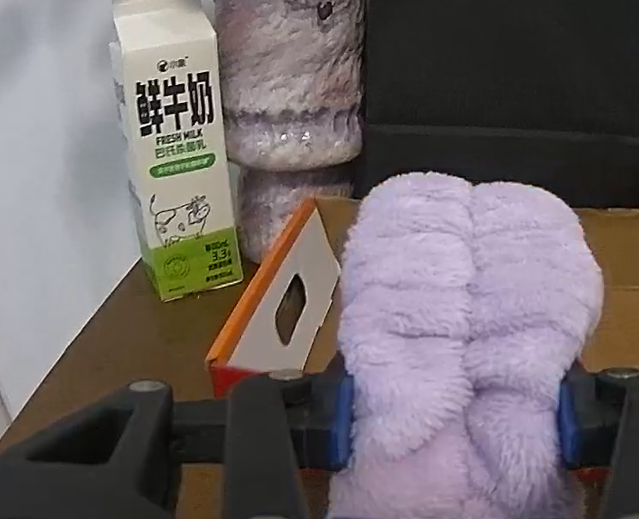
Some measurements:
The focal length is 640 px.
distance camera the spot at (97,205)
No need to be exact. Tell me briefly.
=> Roughly 68cm.
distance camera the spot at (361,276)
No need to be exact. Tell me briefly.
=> Roughly 14cm.
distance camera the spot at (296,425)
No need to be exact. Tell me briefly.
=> Roughly 10cm.
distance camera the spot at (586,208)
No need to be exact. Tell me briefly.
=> Roughly 47cm.
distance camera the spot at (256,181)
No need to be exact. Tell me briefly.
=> Roughly 52cm.
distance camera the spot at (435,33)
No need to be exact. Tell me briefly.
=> Roughly 44cm.
